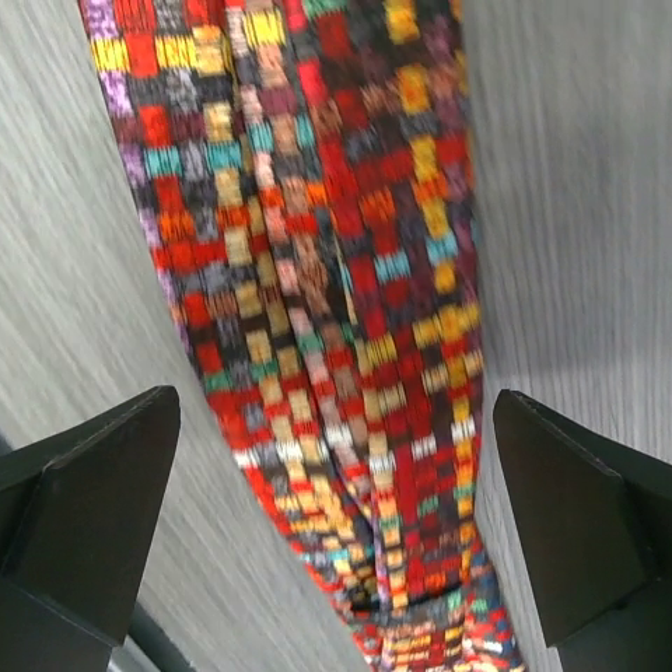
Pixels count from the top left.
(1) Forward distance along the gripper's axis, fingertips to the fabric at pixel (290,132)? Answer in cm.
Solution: Close to 3.0 cm.
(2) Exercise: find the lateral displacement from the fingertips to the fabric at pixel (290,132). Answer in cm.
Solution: 0.9 cm left, roughly.
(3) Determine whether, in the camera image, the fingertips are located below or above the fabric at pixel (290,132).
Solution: The fingertips appear below the fabric at pixel (290,132) in the camera image.
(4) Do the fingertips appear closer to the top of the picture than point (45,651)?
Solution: Yes.
